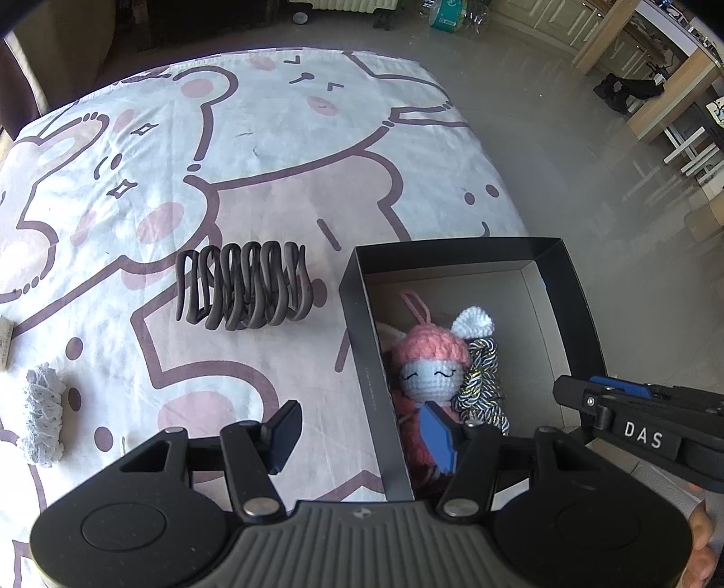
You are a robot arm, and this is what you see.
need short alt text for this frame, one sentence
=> Gripper view of a crocheted doll in a black box on a patterned tablecloth.
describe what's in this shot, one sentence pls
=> A black gripper hovers over a table with a cartoon-print cloth, where a dark coiled object sits next to an open black box holding a pink and white crocheted doll.
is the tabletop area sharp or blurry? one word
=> Sharp
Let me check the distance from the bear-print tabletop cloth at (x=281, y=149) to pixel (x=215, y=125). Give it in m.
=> About 0.096m apart.
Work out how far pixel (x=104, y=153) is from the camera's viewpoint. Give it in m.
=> It's roughly 0.273m from the lens.
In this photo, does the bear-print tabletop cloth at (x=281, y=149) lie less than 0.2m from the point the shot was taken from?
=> nope
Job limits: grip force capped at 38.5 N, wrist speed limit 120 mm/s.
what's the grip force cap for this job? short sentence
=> The grip force is capped at 38.5 N.
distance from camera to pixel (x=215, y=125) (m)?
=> I'd estimate 0.309m.
